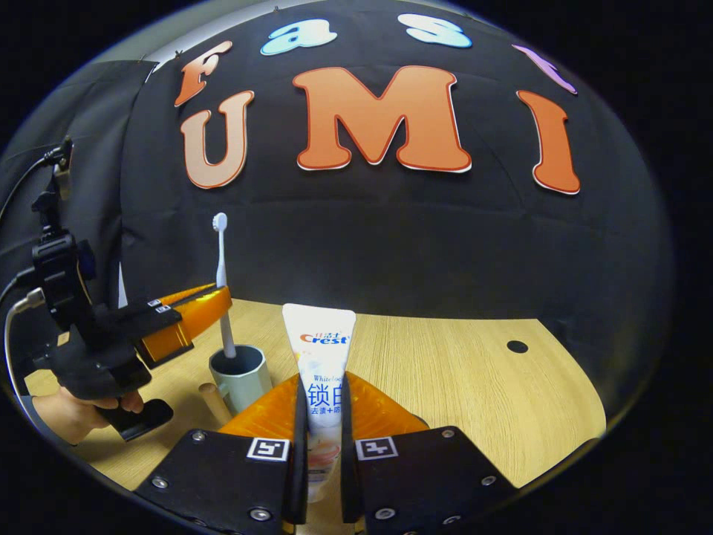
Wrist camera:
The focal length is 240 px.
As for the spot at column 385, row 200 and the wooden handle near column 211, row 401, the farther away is the spot at column 385, row 200.
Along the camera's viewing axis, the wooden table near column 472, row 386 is 33.1 cm out.
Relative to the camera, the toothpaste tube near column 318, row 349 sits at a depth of 13.1 cm.
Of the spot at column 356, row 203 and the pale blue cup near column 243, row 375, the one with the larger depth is the spot at column 356, row 203.
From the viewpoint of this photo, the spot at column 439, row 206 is 44.0 cm away.
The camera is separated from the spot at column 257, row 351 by 28.9 cm.
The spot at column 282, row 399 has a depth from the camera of 10.0 cm.
